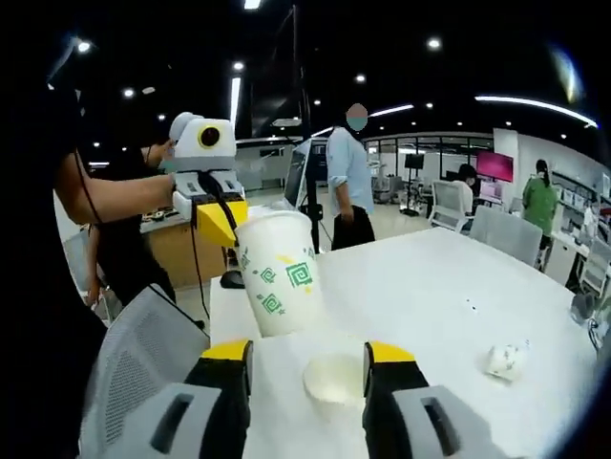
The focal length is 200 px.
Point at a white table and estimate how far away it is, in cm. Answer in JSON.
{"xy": [430, 287], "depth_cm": 48.4}
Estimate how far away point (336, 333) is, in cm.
37.5
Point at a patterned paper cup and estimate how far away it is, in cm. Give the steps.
Location: (279, 273)
Edges: (270, 210), (288, 333)
Apparent span = √((288 - 270)² + (333 - 210)²) = 124 px
Actual span ≈ 8.6 cm
Depth = focal length · actual span / apparent span = 200 · 8.6 / 124 = 13.9 cm
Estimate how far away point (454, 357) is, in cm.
26.1
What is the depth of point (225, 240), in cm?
14.8
